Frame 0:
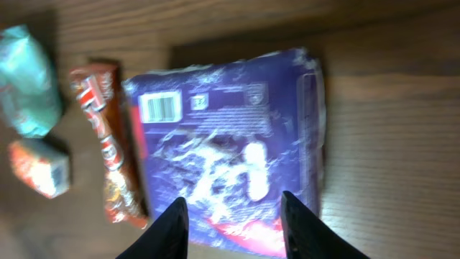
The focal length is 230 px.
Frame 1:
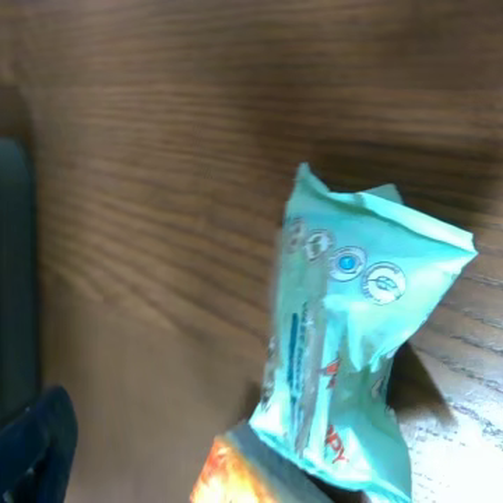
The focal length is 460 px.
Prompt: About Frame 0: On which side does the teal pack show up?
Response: left

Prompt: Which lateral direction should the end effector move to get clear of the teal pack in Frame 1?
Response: left

